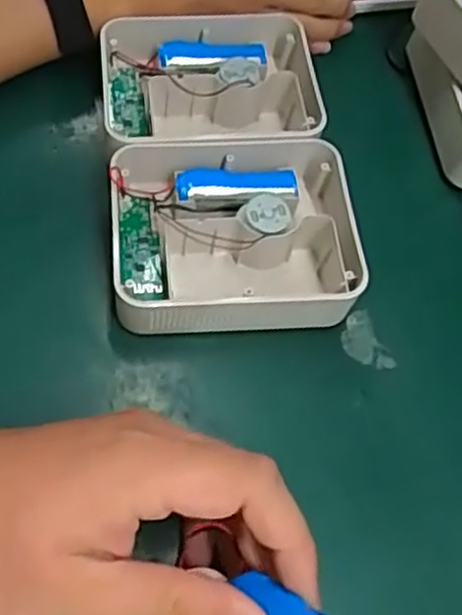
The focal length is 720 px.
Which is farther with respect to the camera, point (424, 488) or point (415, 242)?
point (415, 242)

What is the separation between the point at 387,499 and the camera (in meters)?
0.385

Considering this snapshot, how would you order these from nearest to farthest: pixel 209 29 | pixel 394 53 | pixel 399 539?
1. pixel 399 539
2. pixel 209 29
3. pixel 394 53

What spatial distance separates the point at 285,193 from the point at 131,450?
0.186m

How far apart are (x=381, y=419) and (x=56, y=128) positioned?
0.255 metres

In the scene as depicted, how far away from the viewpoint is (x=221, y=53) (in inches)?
17.27

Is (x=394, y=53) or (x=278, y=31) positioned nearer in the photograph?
(x=278, y=31)

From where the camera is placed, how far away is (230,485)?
263mm

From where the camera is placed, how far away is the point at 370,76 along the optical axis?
0.485 meters

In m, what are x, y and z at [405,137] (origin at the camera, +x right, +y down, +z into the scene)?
(0.111, -0.109, 0.461)

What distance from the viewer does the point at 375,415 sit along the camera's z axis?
396 millimetres

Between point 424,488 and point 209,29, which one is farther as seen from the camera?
point 209,29

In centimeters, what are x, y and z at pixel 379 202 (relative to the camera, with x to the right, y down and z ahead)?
(9.2, -6.6, 45.5)

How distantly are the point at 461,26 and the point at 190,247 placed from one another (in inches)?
8.03

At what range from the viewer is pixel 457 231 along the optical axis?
45.6 cm

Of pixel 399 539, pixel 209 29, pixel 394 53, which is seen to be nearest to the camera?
pixel 399 539

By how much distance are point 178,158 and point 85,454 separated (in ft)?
0.608

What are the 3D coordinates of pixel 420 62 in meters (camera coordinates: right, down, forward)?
(0.126, -0.164, 0.476)

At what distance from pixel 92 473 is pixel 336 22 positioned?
0.352 metres

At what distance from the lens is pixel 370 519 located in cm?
38.0

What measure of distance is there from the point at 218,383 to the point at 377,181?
167 mm

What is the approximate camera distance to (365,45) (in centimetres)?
49.9

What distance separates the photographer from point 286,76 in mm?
420
